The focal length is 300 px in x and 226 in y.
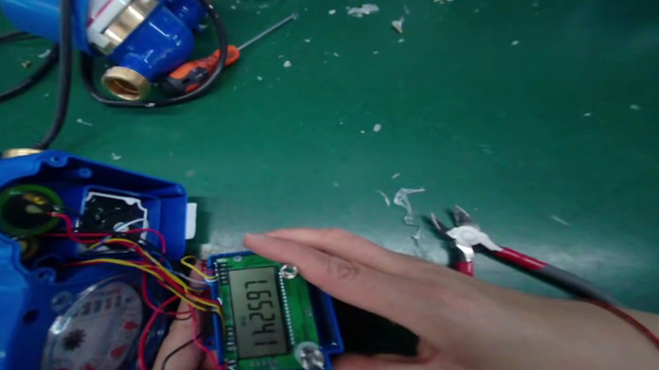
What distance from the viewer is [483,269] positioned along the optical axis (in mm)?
215

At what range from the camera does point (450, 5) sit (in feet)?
1.123

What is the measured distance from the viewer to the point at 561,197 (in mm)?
253

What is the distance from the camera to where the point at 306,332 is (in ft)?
0.453

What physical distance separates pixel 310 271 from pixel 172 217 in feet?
0.337

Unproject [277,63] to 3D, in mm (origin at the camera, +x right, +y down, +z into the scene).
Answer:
(-49, -151, 277)

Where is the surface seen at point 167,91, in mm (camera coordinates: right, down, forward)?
(-133, -105, 226)

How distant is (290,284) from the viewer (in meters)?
0.144

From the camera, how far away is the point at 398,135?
0.844 ft

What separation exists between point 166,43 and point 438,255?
0.912 feet

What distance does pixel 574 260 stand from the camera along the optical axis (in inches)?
9.09

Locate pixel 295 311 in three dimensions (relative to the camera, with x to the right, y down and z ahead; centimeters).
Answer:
(-1.6, 7.8, 14.0)

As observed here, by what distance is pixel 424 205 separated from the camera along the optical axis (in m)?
0.229

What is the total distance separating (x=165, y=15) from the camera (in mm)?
200

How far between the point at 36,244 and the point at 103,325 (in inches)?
2.28
